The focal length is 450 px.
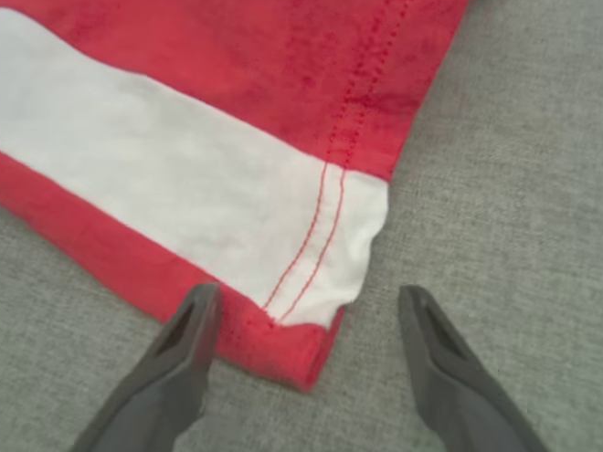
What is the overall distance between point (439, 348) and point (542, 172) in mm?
66

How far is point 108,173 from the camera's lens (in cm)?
11.4

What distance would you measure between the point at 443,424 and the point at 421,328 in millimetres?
18

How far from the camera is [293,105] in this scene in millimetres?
118

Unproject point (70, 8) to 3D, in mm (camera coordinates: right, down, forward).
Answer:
(-66, -62, 130)

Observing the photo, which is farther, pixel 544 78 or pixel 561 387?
pixel 544 78

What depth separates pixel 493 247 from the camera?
11.1cm

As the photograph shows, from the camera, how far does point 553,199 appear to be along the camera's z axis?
0.12m

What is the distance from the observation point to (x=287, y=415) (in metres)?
0.09

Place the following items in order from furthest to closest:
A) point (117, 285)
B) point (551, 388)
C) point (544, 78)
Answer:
point (544, 78), point (117, 285), point (551, 388)

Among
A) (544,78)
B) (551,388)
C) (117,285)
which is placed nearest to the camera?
(551,388)

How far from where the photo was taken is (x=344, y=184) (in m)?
0.11

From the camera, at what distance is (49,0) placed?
131mm

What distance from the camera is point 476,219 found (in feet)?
0.38

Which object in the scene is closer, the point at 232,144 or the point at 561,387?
the point at 561,387

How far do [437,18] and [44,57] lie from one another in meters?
0.10

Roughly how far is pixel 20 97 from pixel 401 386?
0.396ft

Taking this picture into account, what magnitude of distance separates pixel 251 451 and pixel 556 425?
2.45 inches

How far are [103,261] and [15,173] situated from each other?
3.2 centimetres

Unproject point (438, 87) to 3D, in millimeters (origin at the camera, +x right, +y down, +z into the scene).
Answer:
(42, -43, 143)

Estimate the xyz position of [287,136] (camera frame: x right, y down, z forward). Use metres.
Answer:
(-0.003, -0.022, 0.115)

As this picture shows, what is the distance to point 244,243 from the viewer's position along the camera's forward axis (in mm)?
107

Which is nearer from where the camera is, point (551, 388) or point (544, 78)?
point (551, 388)
